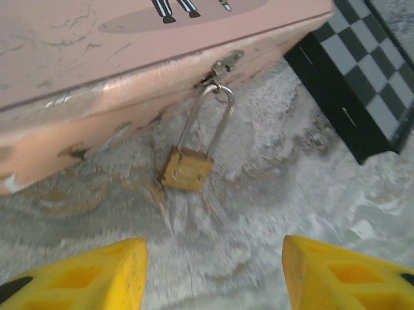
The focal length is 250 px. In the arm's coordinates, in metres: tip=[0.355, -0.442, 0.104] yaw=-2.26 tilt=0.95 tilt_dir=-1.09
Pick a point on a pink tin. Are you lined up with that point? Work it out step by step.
Pink tin: at (98, 84)
Spot straight below the gripper: (153, 255)
Error right in the image ≈ -0.048 m
Error up in the image ≈ 0.051 m
Image right, in the arm's axes = (cos(yaw), sin(yaw)) = (cos(-2.26), sin(-2.26)) = (-0.636, -0.772)
Image up, in the arm's axes = (-sin(yaw), cos(yaw)) = (0.772, -0.636)
Move = error right × image right + error up × image up = -0.048 × (-0.636, -0.772) + 0.051 × (0.772, -0.636) = (0.070, 0.005) m
New position = tip + move = (0.355, -0.442) + (0.070, 0.005) = (0.425, -0.437) m
Length of the move = √(0.070² + 0.005²) = 0.070 m
Lined up (within 0.02 m)? 0.070 ≥ 0.02, so no
